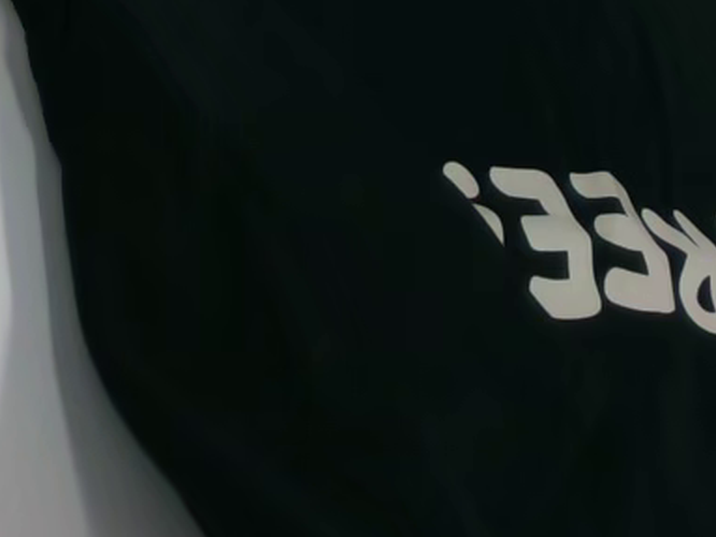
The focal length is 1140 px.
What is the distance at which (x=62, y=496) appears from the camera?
21.6cm

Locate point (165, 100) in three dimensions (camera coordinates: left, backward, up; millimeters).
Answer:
(42, -249, 37)

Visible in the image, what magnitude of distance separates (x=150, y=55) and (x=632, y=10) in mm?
279

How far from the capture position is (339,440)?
0.251 meters

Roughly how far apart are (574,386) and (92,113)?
0.518 ft

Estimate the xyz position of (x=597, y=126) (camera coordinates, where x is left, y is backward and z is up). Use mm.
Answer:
(-86, -408, 51)

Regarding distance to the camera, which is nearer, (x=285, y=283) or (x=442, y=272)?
(x=285, y=283)

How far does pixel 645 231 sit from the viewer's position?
1.292ft

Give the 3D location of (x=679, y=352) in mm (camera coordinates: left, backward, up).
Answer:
(-104, -372, -27)

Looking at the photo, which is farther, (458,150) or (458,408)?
(458,150)

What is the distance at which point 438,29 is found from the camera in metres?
0.371

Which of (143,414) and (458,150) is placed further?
(458,150)

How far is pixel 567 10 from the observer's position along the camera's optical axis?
43.4 centimetres

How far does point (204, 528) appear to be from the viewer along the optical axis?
228 millimetres

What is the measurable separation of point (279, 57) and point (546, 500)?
0.444ft

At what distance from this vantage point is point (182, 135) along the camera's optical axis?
25.0 cm

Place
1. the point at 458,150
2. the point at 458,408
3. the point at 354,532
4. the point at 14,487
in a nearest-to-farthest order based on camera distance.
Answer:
the point at 14,487 → the point at 354,532 → the point at 458,408 → the point at 458,150

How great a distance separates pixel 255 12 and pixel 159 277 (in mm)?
98

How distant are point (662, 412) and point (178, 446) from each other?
177 millimetres

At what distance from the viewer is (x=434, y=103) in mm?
349

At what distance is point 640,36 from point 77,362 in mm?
311

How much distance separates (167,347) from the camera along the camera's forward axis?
9.22 inches

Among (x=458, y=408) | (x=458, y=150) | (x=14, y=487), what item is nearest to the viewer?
(x=14, y=487)
